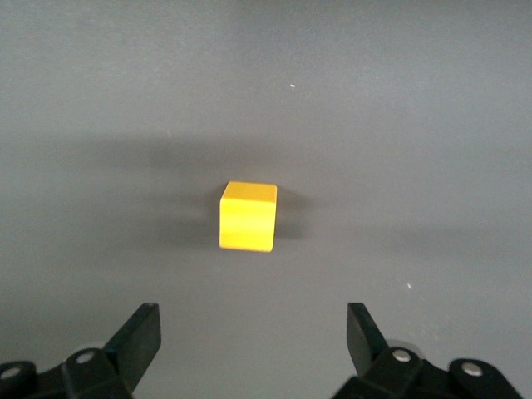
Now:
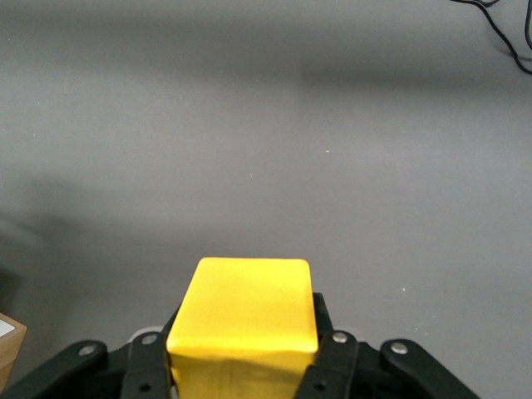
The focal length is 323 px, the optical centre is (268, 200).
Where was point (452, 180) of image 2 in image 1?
[495, 125]
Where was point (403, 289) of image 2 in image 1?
[409, 286]
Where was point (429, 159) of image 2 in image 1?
[462, 90]
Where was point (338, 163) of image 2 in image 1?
[312, 105]
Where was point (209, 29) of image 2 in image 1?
out of view
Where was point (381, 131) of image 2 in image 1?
[383, 44]
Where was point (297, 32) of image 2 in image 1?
out of view
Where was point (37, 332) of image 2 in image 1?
out of view
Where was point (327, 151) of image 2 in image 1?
[293, 86]
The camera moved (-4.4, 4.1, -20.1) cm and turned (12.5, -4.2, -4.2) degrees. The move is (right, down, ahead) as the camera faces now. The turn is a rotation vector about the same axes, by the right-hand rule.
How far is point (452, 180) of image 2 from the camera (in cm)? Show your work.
In image 1: (495, 125)
Lens distortion: small
With the camera's turn undone = (495, 125) rotated by (-12.5, 4.2, 4.2) degrees = (529, 213)
Disparity in x = 529 - 452 = 77 px
Pixels from centre = 529 - 268 = 261 px
Depth = (focal length * move right - pixels from centre * move ahead) / disparity = (323 * (-4.4) - 261 * (-20.1)) / 77 = (-1421.2 - (-5246.1)) / 77 = 3824.9 / 77 = 49.7 cm
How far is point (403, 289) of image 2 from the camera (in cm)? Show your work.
In image 1: (409, 286)
Lens distortion: small
With the camera's turn undone = (409, 286) rotated by (-12.5, 4.2, 4.2) degrees = (443, 385)
Disparity in y = 385 - 289 = 96 px
Pixels from centre = 385 - 200 = 185 px
Depth = (focal length * move down - pixels from centre * move ahead) / disparity = (323 * 4.1 - 185 * (-20.1)) / 96 = (1324.3 - (-3718.5)) / 96 = 5042.8 / 96 = 52.5 cm
